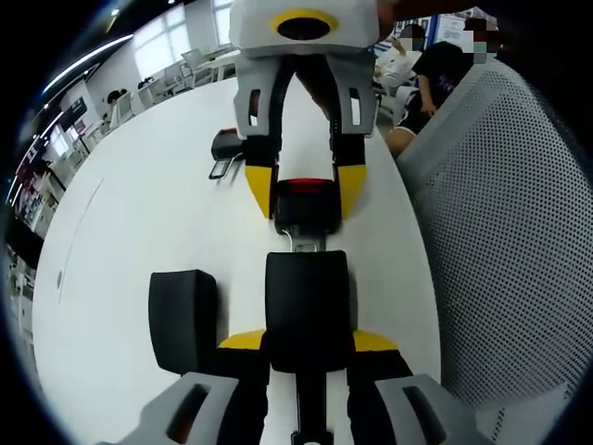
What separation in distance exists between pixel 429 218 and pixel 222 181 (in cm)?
23.5

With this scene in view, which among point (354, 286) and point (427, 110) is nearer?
point (354, 286)

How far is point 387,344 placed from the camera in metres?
0.082

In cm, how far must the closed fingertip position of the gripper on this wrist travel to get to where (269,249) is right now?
7.3

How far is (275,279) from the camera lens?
113mm

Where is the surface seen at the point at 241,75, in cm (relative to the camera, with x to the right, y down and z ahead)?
(-4.8, -12.1, 10.5)

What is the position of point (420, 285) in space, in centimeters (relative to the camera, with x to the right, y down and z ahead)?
(9.7, 4.1, 14.2)

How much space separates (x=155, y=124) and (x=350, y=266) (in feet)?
1.799

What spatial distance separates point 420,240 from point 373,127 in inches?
4.26

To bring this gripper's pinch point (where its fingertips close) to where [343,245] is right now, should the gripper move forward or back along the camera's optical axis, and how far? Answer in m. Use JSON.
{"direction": "forward", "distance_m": 0.045}

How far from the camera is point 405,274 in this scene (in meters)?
0.147

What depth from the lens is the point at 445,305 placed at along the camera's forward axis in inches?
6.00

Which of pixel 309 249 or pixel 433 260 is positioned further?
pixel 433 260

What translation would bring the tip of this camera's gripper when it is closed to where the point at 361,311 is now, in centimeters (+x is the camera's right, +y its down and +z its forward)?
(3.9, -0.2, 1.9)

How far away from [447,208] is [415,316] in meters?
0.116

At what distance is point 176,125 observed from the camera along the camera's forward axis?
0.297m

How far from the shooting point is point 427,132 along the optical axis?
172 millimetres

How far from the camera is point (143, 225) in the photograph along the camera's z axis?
17.4 cm

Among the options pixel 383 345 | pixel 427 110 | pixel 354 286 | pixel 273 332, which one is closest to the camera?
pixel 383 345

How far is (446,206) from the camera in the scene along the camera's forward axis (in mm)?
167

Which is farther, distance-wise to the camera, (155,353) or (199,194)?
(199,194)

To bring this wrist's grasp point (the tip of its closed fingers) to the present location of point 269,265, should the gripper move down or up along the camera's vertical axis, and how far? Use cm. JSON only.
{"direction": "up", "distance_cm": 4.1}

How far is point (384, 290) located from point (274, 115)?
0.534 ft

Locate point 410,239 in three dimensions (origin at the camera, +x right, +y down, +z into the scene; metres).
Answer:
(0.096, 0.003, 0.162)

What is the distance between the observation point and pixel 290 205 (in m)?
0.157

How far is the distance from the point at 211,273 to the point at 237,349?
8.6 centimetres

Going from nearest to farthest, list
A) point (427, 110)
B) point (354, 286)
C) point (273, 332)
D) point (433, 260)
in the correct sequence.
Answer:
1. point (273, 332)
2. point (354, 286)
3. point (433, 260)
4. point (427, 110)
